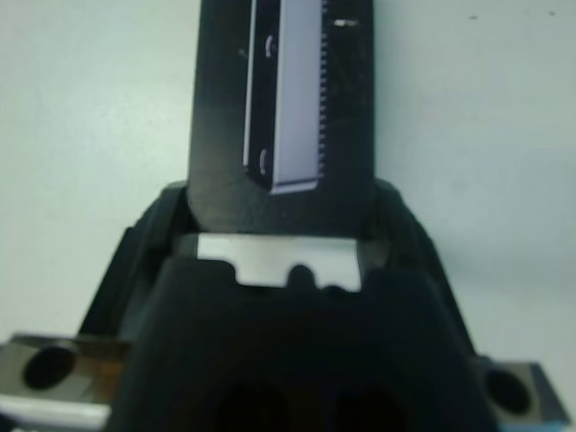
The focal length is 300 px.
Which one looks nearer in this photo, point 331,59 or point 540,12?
point 331,59

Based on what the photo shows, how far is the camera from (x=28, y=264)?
15.4 centimetres

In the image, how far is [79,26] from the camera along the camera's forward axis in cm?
14.4

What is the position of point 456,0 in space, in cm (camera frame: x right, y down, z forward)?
(7.6, -9.7, 13.5)

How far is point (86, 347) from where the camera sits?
51 mm

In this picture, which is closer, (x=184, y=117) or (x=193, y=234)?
(x=193, y=234)

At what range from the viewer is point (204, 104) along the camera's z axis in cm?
9.5

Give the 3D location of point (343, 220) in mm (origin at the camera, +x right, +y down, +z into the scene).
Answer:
(17, 1, 91)

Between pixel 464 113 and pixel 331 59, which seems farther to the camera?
pixel 464 113

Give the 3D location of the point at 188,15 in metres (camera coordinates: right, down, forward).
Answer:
(-0.048, -0.097, 0.141)

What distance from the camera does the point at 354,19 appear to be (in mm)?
93

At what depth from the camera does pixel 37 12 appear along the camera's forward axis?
145 mm

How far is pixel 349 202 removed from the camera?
9.1 cm

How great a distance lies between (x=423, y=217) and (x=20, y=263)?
206 millimetres

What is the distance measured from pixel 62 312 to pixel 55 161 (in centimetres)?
7.9

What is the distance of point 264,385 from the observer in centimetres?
4.2

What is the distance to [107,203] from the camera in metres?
0.15

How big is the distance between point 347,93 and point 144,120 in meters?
0.10

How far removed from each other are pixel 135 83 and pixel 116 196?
0.187ft

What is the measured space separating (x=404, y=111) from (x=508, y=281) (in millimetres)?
92

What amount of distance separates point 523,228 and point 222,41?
149 mm
